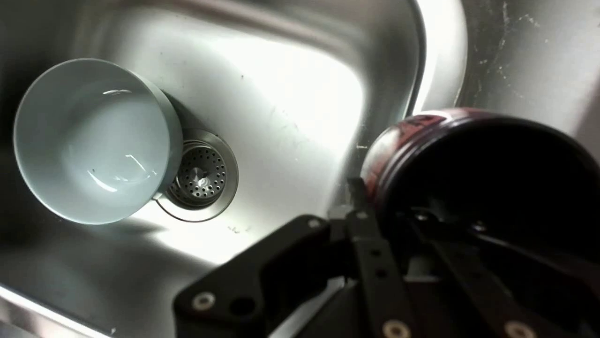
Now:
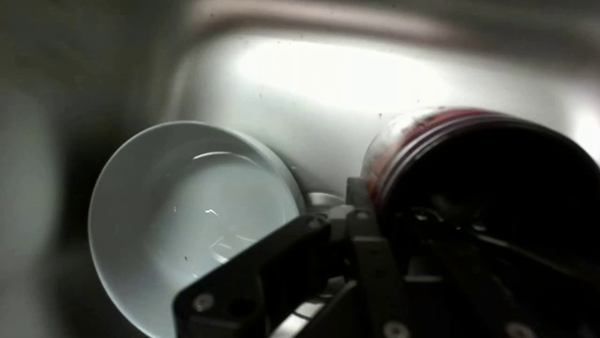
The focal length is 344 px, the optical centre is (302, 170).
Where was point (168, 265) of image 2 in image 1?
[78, 172]
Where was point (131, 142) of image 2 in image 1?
[52, 70]
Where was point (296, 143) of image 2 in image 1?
[184, 91]
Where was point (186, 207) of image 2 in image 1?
[96, 130]
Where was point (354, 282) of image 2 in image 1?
on the gripper
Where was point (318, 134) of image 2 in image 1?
[200, 86]
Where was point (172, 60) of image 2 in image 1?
[96, 16]
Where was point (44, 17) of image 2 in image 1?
out of view
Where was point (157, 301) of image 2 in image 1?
[63, 192]
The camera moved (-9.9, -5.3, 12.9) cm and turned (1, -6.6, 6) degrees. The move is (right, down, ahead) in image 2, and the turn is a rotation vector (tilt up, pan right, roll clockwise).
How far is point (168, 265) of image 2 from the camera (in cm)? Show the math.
In image 1: (78, 172)
Lens distortion: small
Without the rotation = (78, 172) rotated by (-1, 6.6, -6) degrees = (132, 198)
Parallax in y = 198 - 265 = -67 px
Pixels from centre = 198 - 170 = 28 px
Depth = (focal length × move down - pixels from centre × move ahead) / parallax = (344 × (-5.3) - 28 × 12.9) / (-67) = (-1823.2 - 361.2) / (-67) = -2184.4 / (-67) = 32.6 cm
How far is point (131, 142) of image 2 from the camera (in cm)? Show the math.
In image 1: (52, 70)
Lens distortion: small
Without the rotation = (52, 70) rotated by (-1, 6.6, -6) degrees = (101, 106)
Parallax in y = 106 - 142 = -36 px
Pixels from centre = 106 - 170 = -64 px
Depth = (focal length × move down - pixels from centre × move ahead) / parallax = (344 × (-5.3) - (-64) × 12.9) / (-36) = (-1823.2 - (-825.6)) / (-36) = -997.6 / (-36) = 27.7 cm
